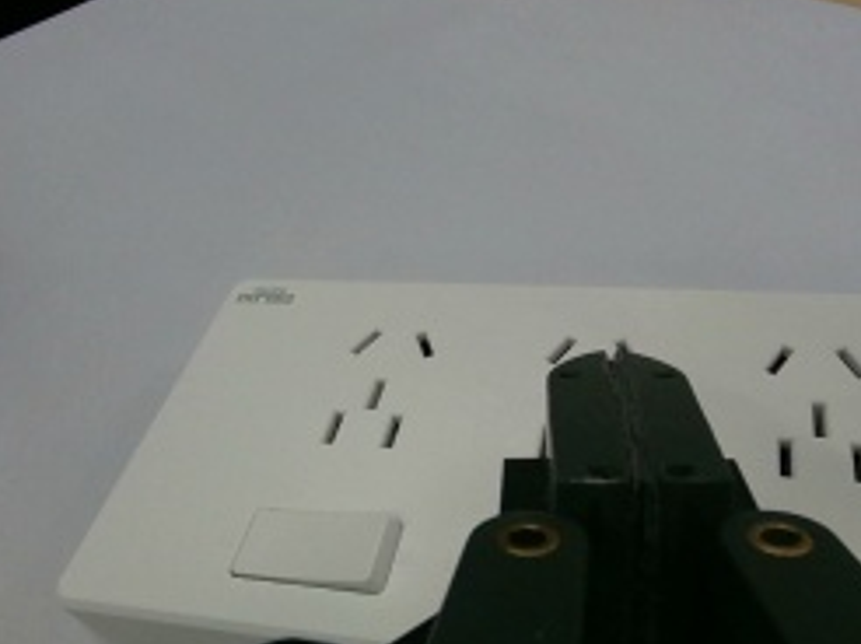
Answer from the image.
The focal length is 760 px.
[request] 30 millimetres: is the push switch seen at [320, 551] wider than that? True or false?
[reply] false
